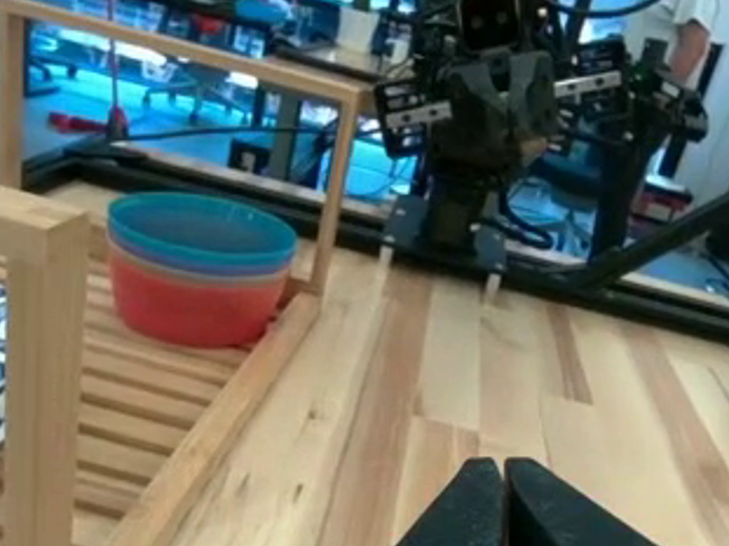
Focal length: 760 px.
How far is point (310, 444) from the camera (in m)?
0.432
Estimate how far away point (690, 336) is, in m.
0.797
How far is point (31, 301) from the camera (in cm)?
17.0
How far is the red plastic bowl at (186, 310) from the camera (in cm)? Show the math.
Real size: about 10.1 cm
Edges: (113, 291), (273, 313)
Apparent size = sqrt((273 - 113)^2 + (313 - 291)^2) = 162 px
Depth = focal length * real size / apparent size = 760 * 10.1 / 162 = 47.4 cm
